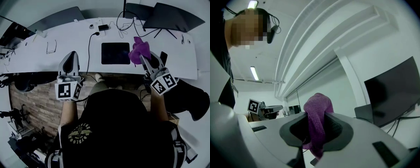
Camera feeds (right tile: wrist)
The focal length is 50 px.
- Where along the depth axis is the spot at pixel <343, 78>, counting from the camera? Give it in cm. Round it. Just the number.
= 77
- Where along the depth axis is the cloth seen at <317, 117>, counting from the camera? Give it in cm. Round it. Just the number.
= 8
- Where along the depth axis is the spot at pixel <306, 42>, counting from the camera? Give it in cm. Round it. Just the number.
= 99
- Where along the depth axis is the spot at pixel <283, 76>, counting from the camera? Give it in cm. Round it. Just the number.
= 138
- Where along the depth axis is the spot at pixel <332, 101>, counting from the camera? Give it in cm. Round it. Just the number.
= 91
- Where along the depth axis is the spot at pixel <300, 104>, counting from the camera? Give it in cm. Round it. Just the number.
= 177
